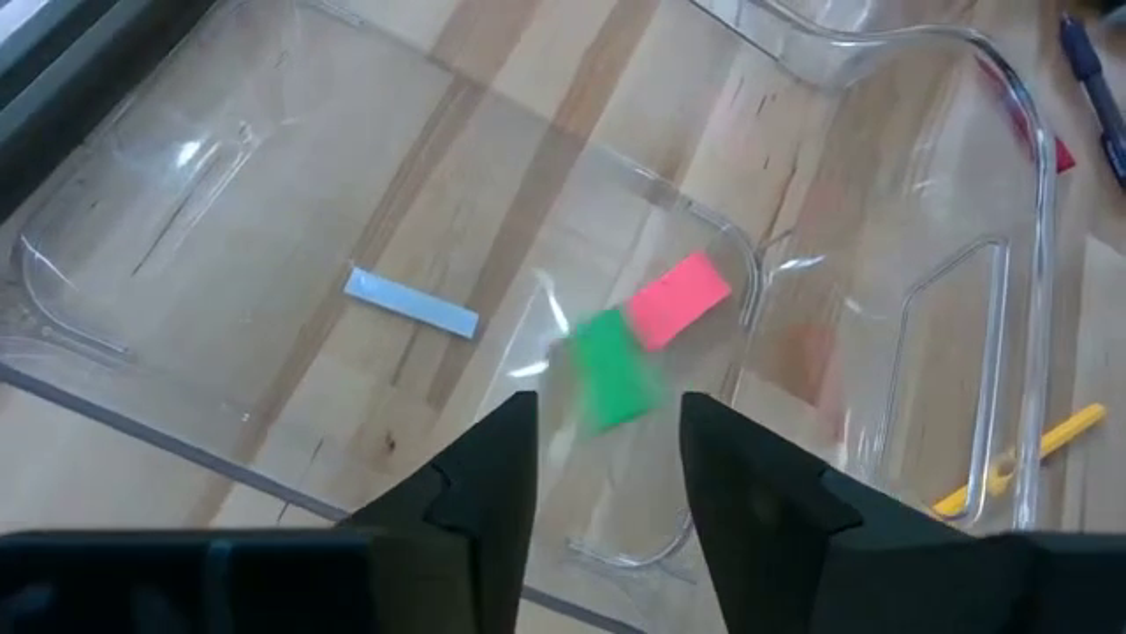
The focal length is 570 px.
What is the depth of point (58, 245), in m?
0.164
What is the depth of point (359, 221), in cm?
19.1
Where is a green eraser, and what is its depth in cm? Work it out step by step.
Location: (616, 375)
Endpoints: (586, 323), (629, 419)
Span in the image = sqrt((629 - 586)^2 + (419 - 323)^2) = 105 px
Real span: about 3.8 cm
Depth = focal length * real span / span in the image = 570 * 3.8 / 105 = 20.6 cm
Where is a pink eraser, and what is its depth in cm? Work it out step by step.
Location: (690, 289)
Endpoints: (658, 279), (691, 322)
Span in the image = sqrt((691 - 658)^2 + (322 - 279)^2) = 54 px
Real span: about 2.0 cm
Depth = focal length * real span / span in the image = 570 * 2.0 / 54 = 21.1 cm
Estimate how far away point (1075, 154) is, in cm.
32.2
